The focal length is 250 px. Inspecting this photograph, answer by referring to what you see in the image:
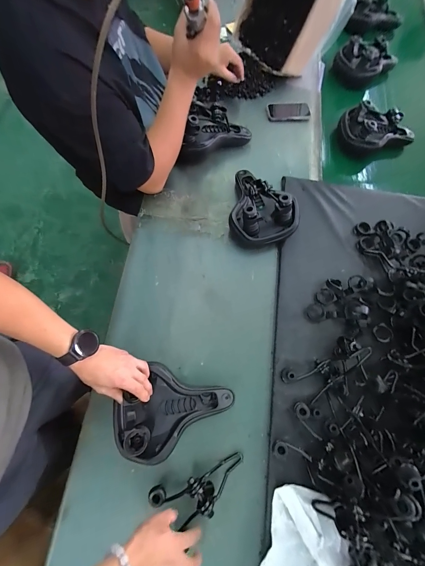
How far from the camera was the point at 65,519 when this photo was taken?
0.515 meters

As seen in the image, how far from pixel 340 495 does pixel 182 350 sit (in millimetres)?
420

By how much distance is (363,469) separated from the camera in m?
0.488

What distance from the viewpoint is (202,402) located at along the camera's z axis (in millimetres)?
545

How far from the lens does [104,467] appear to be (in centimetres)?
54.6

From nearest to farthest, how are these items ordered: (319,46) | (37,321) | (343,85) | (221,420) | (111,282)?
(37,321)
(221,420)
(319,46)
(343,85)
(111,282)

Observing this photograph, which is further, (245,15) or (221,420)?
(245,15)

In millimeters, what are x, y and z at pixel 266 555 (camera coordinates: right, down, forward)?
(102, 518, 480)

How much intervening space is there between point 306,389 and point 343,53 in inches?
46.76

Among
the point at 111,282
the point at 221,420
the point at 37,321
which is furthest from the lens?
the point at 111,282

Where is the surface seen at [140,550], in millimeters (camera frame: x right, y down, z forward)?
(-112, 416, 394)

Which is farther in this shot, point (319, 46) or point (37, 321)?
point (319, 46)

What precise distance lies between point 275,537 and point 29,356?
593 millimetres

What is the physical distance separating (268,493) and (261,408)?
6.31 inches

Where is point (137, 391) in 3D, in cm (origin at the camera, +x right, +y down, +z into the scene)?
(-13.7, 20.0, 46.3)

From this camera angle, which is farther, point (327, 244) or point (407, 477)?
point (327, 244)

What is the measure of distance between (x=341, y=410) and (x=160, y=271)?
554 mm

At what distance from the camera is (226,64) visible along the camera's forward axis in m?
0.791

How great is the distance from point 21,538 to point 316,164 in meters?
1.267

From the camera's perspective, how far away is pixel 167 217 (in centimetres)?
73.6

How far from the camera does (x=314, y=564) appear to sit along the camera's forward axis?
48.0cm

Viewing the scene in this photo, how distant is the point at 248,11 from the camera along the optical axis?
877 millimetres

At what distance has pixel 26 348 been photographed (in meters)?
0.495
